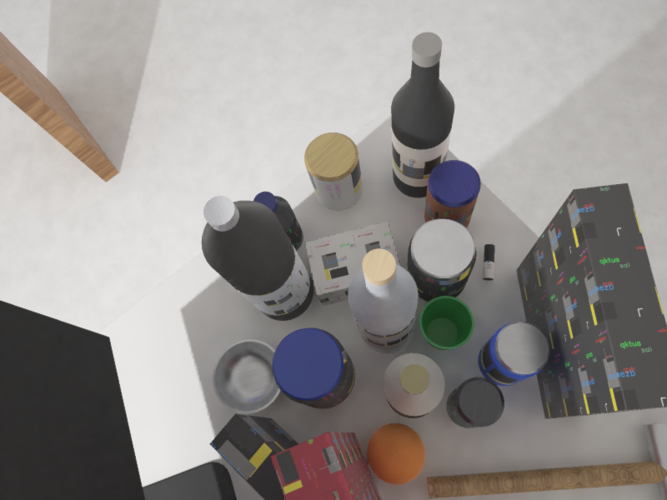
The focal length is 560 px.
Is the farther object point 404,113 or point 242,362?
point 242,362

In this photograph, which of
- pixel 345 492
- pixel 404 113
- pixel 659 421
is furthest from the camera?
pixel 659 421

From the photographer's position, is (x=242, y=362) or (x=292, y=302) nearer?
(x=292, y=302)

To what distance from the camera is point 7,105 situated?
211.8 cm

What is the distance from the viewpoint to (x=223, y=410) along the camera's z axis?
772 mm

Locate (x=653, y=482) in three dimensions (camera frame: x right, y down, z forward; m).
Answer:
(0.382, 0.277, 0.668)

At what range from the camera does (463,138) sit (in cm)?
186.0

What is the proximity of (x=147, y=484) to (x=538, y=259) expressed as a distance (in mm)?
587

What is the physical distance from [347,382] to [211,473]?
232 mm

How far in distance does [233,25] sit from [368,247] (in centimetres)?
165.8

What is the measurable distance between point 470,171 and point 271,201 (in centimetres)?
25.6

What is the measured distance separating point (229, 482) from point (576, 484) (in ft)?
1.42

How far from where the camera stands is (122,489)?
0.62m

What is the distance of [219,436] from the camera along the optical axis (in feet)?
1.92

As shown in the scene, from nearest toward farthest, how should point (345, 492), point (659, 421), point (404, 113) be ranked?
point (345, 492) < point (404, 113) < point (659, 421)

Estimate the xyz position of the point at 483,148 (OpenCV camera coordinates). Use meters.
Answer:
(0.495, -0.333, 1.841)

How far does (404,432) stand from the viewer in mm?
684

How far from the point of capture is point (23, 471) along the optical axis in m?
0.48

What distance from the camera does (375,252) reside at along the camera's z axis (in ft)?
1.65

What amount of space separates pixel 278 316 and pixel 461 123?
4.338ft

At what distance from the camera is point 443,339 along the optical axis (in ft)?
2.51

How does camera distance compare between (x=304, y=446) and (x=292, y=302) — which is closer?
(x=304, y=446)

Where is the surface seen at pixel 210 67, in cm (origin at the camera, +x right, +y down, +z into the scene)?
(-45.4, -67.3, 206.6)
